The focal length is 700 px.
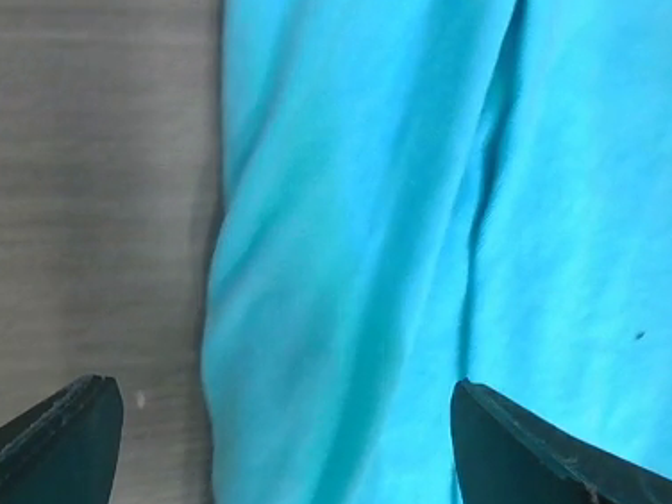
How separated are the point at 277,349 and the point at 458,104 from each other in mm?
82

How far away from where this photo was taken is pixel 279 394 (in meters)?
0.179

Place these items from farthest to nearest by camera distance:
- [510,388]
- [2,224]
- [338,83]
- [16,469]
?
[510,388], [338,83], [2,224], [16,469]

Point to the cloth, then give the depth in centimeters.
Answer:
(442, 238), 19.5 centimeters

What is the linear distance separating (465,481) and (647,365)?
0.122 meters

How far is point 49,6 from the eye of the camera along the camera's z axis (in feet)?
0.552

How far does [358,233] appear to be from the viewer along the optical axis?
18.8cm

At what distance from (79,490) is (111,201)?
80 millimetres

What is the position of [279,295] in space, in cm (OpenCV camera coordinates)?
(-1.5, 1.1, 18.0)

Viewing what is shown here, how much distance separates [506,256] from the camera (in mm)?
202

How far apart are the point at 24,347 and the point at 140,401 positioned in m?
0.032

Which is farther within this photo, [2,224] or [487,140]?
[487,140]

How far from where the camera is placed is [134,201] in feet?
0.580

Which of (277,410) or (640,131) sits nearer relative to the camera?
(277,410)

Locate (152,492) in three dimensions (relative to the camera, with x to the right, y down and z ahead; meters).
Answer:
(-0.049, 0.064, 0.180)

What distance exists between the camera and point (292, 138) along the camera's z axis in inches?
7.15

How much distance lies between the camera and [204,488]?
0.186m

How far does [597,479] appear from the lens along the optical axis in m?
0.089
